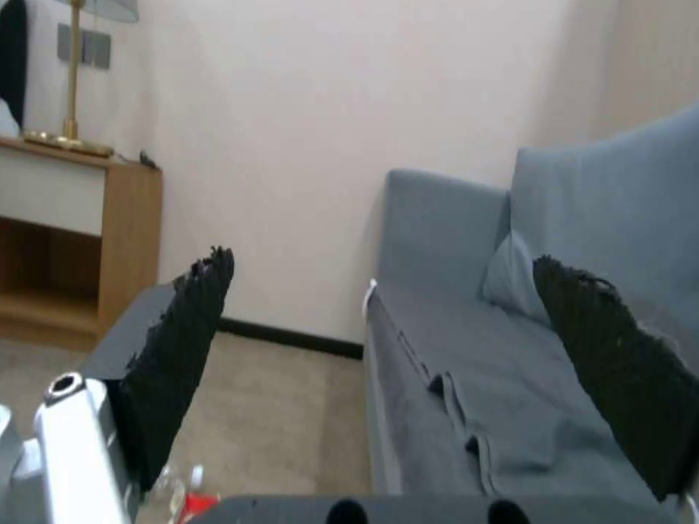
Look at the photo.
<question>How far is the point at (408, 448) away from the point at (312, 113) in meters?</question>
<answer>roughly 1.13 m</answer>
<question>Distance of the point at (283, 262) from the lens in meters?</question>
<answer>roughly 1.40 m</answer>
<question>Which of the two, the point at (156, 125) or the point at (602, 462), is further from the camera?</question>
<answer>the point at (156, 125)</answer>
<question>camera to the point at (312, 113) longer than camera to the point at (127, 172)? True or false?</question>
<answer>true</answer>
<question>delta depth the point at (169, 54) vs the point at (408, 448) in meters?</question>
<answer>roughly 0.92 m</answer>
